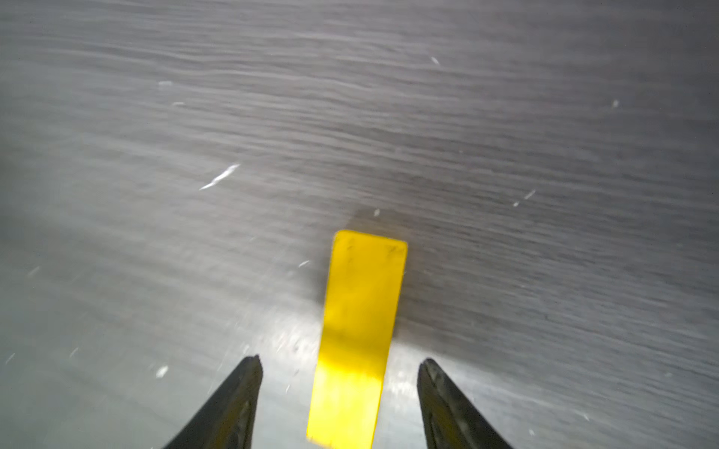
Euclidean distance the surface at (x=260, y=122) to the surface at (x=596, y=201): 14.0 centimetres
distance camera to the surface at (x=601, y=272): 9.3 centimetres
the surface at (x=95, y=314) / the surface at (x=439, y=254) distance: 20.5 centimetres
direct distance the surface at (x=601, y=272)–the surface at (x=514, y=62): 8.0 centimetres
